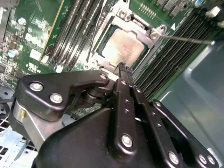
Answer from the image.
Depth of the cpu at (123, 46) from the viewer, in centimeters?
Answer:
17.2 cm
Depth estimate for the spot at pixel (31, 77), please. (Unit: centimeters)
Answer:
7.4 cm
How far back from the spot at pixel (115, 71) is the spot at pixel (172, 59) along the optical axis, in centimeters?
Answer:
2.9 cm
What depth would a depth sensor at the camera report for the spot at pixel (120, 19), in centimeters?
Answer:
15.7 cm
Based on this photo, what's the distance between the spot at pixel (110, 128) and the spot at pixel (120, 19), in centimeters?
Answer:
13.0 cm
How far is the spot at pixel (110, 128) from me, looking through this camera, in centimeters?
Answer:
7.2 cm
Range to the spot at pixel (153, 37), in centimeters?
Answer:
17.0 cm
